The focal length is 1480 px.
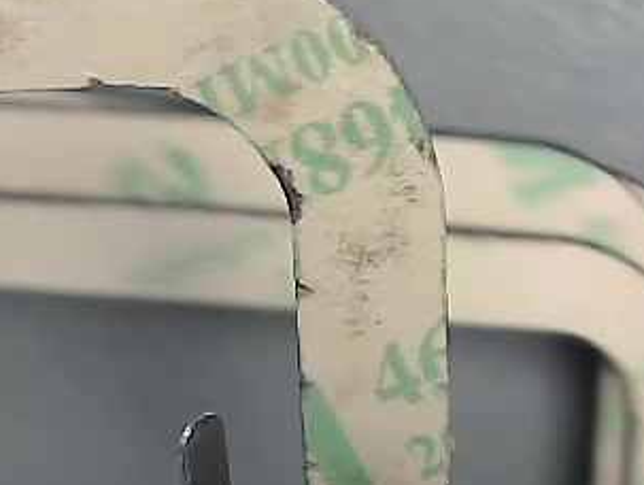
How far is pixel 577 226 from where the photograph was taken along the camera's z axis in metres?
0.183

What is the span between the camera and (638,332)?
7.30 inches

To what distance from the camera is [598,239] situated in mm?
184

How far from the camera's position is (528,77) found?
0.199 meters

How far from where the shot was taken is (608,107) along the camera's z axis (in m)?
0.200

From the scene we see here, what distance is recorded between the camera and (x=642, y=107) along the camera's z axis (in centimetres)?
20.0

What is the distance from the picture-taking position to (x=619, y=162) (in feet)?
0.663
